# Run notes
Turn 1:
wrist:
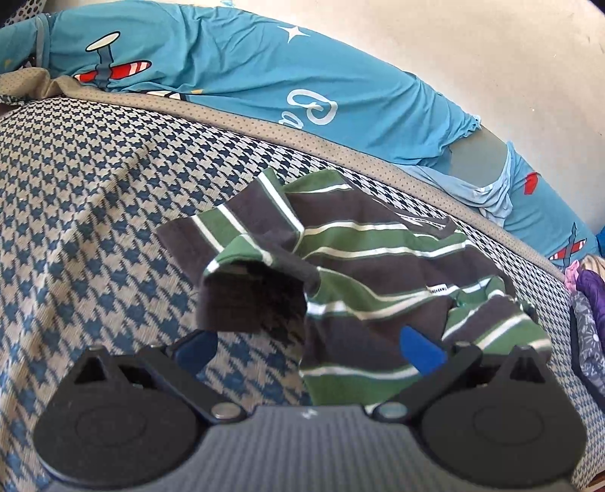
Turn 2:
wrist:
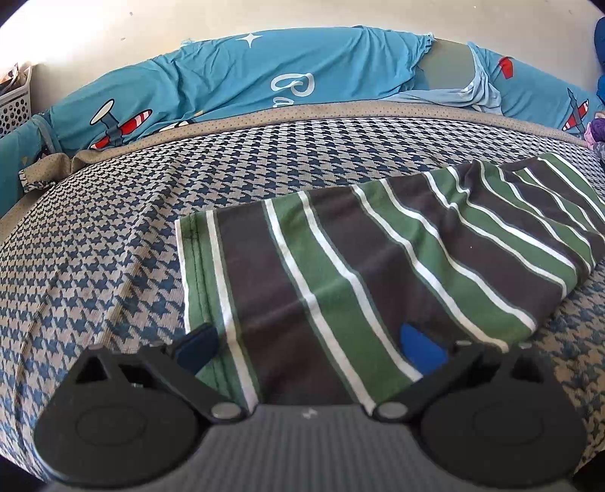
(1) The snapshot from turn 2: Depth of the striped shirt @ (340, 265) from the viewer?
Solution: Measured from the camera, the striped shirt @ (340, 265) is 18.4 centimetres away.
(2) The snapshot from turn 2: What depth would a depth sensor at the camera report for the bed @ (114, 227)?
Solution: The photo places the bed @ (114, 227) at a depth of 25.5 centimetres.
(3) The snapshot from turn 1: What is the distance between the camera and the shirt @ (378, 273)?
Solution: Relative to the camera, the shirt @ (378, 273) sits at a depth of 26.0 centimetres.
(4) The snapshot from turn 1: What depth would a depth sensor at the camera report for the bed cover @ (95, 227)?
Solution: Relative to the camera, the bed cover @ (95, 227) sits at a depth of 17.8 centimetres.
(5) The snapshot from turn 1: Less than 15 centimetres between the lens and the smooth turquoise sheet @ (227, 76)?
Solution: no
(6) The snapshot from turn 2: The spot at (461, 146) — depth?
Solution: The camera sees the spot at (461, 146) at a depth of 33.8 centimetres.
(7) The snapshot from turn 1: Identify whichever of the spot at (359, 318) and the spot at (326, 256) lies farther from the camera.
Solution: From the camera's viewpoint, the farther of the spot at (359, 318) and the spot at (326, 256) is the spot at (326, 256).
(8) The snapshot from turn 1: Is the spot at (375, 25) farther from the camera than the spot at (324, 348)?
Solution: yes
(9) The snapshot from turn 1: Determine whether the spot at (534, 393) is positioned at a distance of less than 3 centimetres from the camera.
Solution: no
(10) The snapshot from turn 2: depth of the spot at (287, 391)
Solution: Measured from the camera, the spot at (287, 391) is 12.4 centimetres away.
